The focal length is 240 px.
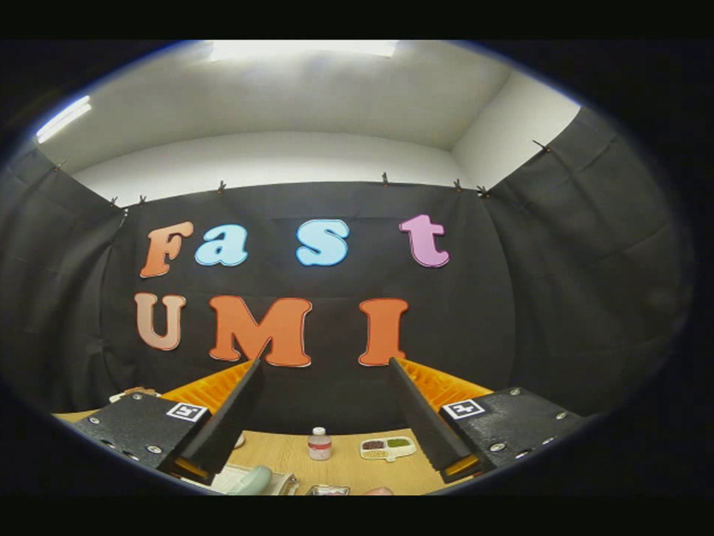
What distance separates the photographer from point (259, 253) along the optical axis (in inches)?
29.03

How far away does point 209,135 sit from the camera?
4.047 ft

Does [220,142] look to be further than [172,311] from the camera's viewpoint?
Yes

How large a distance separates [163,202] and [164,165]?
0.642 m

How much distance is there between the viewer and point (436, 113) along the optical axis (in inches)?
52.41

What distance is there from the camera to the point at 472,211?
2.989ft

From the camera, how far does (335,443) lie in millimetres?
503

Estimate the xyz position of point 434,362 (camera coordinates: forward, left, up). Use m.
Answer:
(0.666, -0.247, -0.323)

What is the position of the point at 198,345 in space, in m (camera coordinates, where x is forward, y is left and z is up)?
(0.604, 0.482, -0.274)

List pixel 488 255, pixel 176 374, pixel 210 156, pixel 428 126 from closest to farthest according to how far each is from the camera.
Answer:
pixel 176 374 → pixel 488 255 → pixel 210 156 → pixel 428 126

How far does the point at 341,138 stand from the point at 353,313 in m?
1.377

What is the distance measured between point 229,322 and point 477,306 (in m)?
0.805

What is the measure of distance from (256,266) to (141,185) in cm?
119.9

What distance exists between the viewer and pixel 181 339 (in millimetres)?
601

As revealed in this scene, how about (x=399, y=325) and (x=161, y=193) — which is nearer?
(x=399, y=325)

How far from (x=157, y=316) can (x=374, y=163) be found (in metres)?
1.443

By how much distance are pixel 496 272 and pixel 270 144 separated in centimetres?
147.3

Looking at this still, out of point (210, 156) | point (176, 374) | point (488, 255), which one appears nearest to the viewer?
point (176, 374)

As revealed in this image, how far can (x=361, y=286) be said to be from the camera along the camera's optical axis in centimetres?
73.0

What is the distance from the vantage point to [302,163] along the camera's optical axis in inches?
49.96

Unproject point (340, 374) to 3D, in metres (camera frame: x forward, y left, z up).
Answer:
(0.621, 0.038, -0.338)

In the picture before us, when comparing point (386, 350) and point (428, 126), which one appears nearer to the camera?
point (386, 350)

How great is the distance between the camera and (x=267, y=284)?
27.62 inches
